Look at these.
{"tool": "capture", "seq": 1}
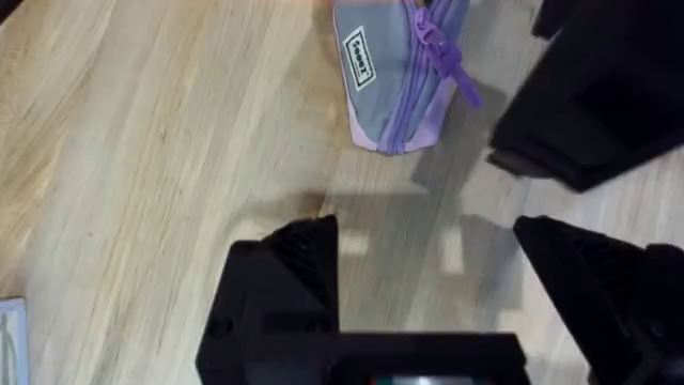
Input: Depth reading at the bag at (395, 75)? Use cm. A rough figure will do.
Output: Approx. 25 cm.
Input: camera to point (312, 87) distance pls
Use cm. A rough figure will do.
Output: Approx. 33 cm.
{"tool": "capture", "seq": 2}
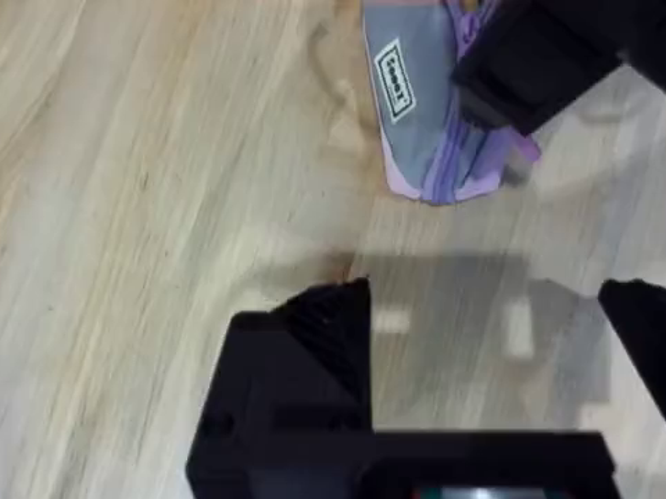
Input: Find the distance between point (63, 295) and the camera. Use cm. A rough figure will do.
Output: Approx. 34 cm.
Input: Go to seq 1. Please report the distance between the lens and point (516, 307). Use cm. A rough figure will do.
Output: Approx. 30 cm.
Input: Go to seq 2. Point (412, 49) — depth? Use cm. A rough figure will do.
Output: Approx. 26 cm.
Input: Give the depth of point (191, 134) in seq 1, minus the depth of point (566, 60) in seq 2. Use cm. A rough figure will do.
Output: 18 cm.
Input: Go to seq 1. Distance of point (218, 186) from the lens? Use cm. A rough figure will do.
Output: Approx. 32 cm.
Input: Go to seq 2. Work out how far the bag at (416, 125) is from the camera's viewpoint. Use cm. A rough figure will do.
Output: Approx. 27 cm.
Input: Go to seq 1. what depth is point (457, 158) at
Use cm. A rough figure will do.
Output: Approx. 32 cm.
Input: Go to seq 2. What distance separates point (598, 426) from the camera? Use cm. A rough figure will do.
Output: Approx. 29 cm.
